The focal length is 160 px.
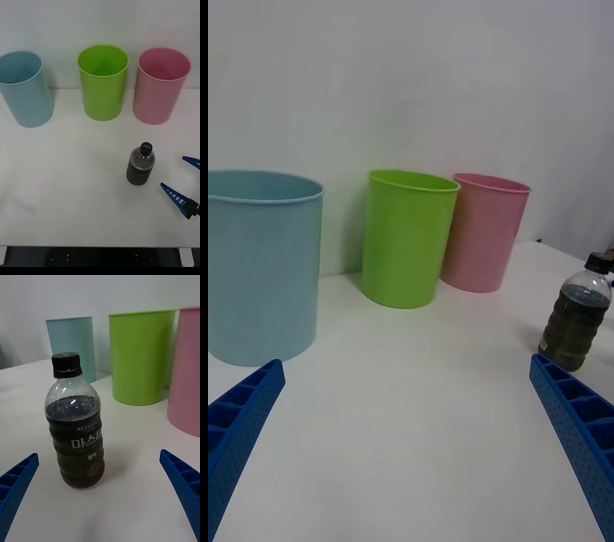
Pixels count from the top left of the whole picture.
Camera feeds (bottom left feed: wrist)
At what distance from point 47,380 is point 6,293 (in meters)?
0.91

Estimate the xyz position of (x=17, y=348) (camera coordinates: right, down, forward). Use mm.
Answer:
(-683, -515, 1377)

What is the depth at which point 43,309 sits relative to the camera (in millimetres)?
875

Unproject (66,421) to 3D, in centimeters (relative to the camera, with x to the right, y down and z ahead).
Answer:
(-3.4, 1.3, 17.8)

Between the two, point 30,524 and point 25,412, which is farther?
point 25,412

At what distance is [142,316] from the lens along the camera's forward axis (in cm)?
33.7

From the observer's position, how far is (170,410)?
14.29 inches

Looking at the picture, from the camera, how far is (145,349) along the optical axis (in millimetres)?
372

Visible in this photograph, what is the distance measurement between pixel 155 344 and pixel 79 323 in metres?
0.26

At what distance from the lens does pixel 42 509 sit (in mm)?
214

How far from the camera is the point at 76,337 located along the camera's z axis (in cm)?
52.2

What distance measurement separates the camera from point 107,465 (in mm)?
273

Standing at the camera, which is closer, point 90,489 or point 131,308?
point 90,489

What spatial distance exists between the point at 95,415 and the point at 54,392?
54mm

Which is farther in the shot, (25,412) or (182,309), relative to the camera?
(25,412)

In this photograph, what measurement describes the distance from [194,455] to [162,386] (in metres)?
0.22

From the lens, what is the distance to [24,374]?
2.577 feet
